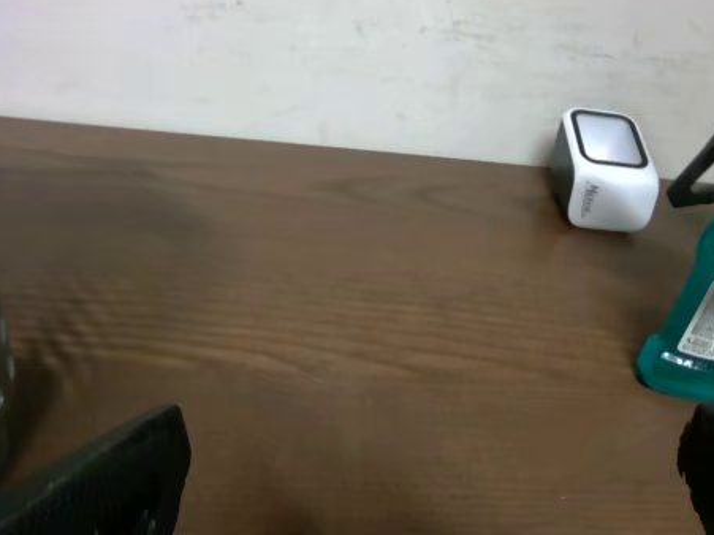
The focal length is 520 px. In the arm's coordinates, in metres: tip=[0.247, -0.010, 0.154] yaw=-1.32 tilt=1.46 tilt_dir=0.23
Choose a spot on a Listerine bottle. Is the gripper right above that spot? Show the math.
Listerine bottle: at (703, 355)
Going straight down, the gripper lands: below the image
Offset right in the image ≈ 0.192 m
Offset up in the image ≈ 0.172 m
Image right, in the arm's axes = (cos(yaw), sin(yaw)) = (cos(-1.32), sin(-1.32)) = (0.248, -0.969)
Image up, in the arm's axes = (-sin(yaw), cos(yaw)) = (0.969, 0.248)
Move = offset right × image right + offset up × image up = 0.192 × (0.248, -0.969) + 0.172 × (0.969, 0.248) = (0.214, -0.143) m
New position = tip + move = (0.247, -0.010) + (0.214, -0.143) = (0.461, -0.153) m
Distance to move = √(0.214² + (-0.143)²) = 0.257 m
Lined up (within 0.02 m)? 0.257 ≥ 0.02, so no
